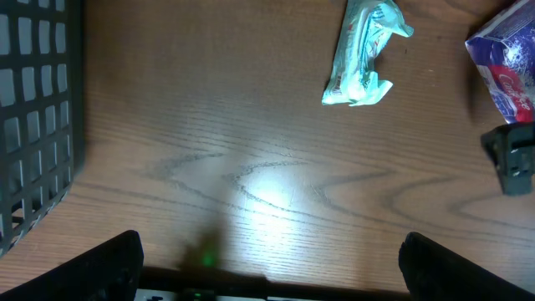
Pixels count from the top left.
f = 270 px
Prompt: Compute the distance along the gripper's forward axis from the finger tips to the package at column 500, row 47. Answer in a sentence.
Response: Depth-wise, along the approach, the package at column 500, row 47 lies in front of the fingers by 20.5 cm.

Prompt: How much more must the gripper move forward for its fingers to be level with the teal packet? Answer in a sentence.
Response: Ignoring sideways offset, the teal packet is ahead of the fingertips along the tool axis by 20.3 cm.

Prompt: Are the gripper and the teal packet aligned to within 5 cm?
Response: no

